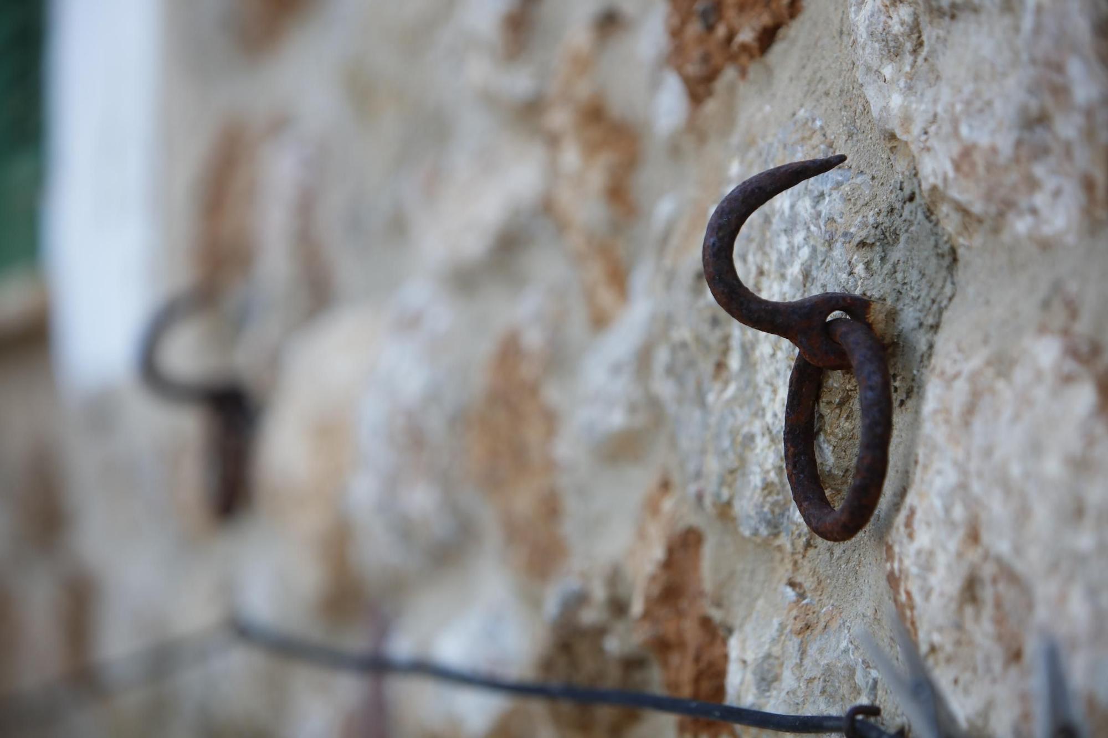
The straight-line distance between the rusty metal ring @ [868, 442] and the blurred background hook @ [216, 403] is 48.3cm.
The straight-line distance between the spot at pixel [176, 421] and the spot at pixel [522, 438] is 36.4cm.
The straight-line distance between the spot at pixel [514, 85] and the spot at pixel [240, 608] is 34.6cm.
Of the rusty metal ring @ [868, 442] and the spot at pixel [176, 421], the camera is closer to the rusty metal ring @ [868, 442].
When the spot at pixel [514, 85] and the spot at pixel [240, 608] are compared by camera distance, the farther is the spot at pixel [240, 608].
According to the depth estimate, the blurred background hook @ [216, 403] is 74.9cm from the camera.
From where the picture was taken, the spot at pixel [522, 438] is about 53.6cm away.
